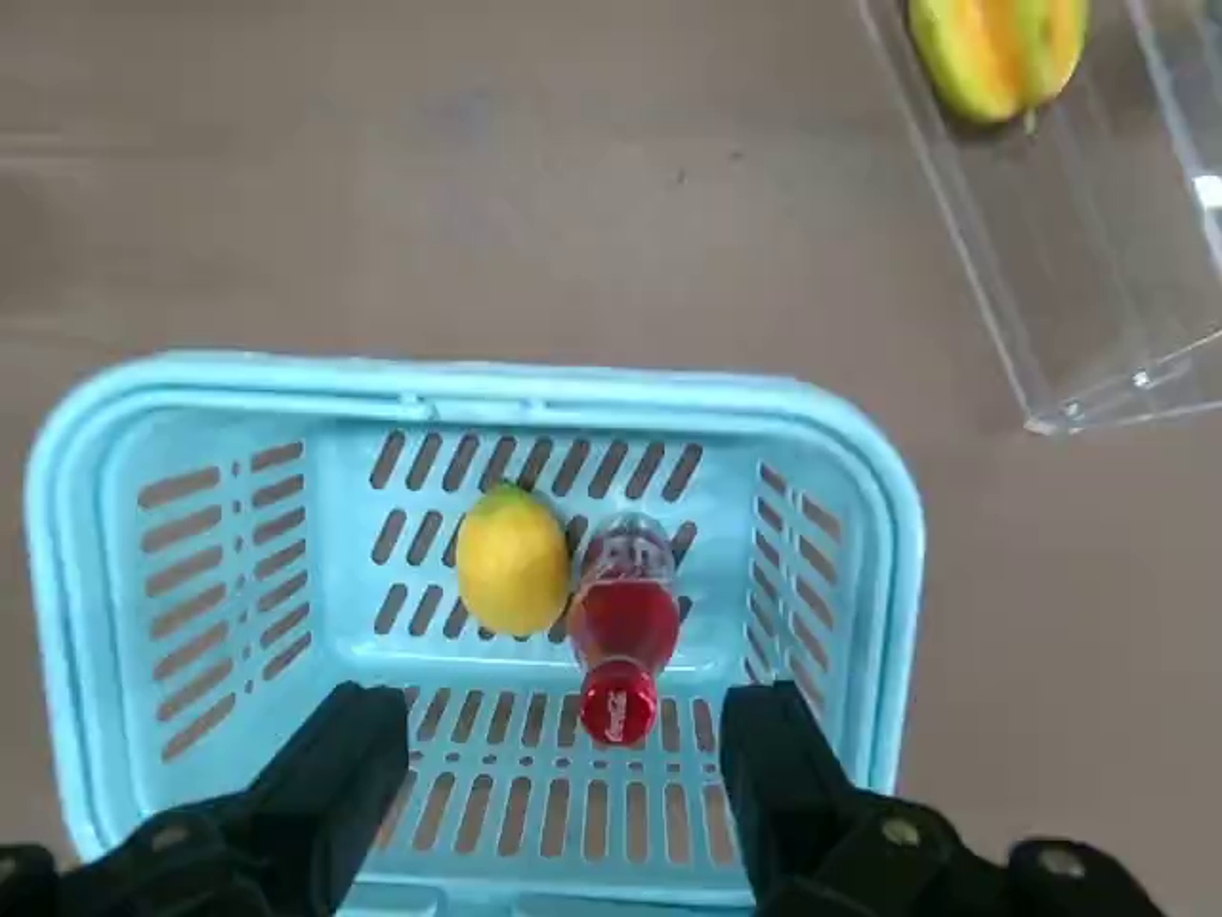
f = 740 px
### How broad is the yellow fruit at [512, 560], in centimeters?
6.1

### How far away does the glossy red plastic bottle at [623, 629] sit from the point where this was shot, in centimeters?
29.9

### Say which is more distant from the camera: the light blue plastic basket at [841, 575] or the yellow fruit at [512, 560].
yellow fruit

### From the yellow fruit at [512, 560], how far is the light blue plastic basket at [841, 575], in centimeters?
17.6

